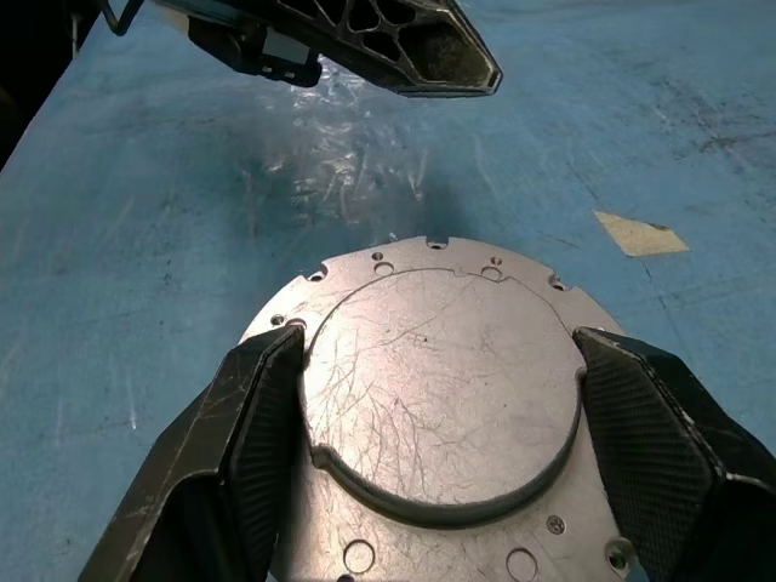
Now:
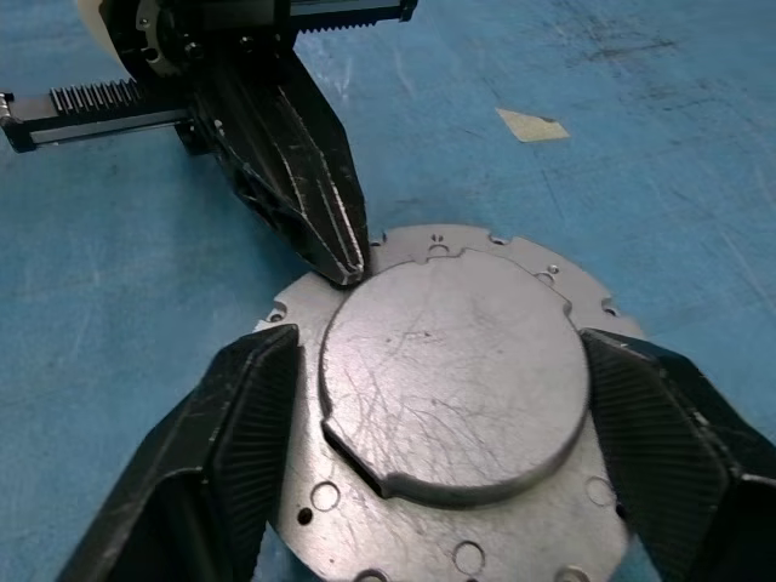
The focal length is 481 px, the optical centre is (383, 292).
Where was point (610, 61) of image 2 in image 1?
[726, 152]
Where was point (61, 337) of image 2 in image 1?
[91, 493]
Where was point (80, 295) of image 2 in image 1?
[118, 436]
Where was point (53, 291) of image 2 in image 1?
[90, 429]
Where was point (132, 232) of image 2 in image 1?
[181, 356]
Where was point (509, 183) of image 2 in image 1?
[619, 312]
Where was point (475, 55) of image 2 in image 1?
[565, 145]
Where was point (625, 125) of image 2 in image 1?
[757, 235]
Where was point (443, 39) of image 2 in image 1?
[526, 126]
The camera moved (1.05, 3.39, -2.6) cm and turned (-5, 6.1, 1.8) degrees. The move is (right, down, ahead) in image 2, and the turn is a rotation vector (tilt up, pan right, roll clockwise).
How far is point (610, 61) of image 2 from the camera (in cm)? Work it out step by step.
In image 1: (726, 152)
Lens distortion: small
Without the rotation = (726, 152) rotated by (5, -6.1, -1.8) degrees = (658, 107)
Shift in x = 658 − 610 = 48 px
Pixels from centre = 658 − 383 = 275 px
Depth = (focal length × move right − pixels from centre × move ahead) ÷ shift = (481 × 1.05 − 275 × (-2.6)) ÷ 48 = (505.05 − (-715)) ÷ 48 = 1220.05 ÷ 48 = 25.4 cm
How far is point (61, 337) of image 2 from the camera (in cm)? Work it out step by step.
In image 1: (91, 493)
Lens distortion: small
Without the rotation = (91, 493) rotated by (5, -6.1, -1.8) degrees = (34, 468)
Shift in y = 468 − 337 = 131 px
Pixels from centre = 468 − 292 = 176 px
Depth = (focal length × move down − pixels from centre × move ahead) ÷ shift = (481 × 3.39 − 176 × (-2.6)) ÷ 131 = (1630.59 − (-457.6)) ÷ 131 = 2088.19 ÷ 131 = 15.9 cm
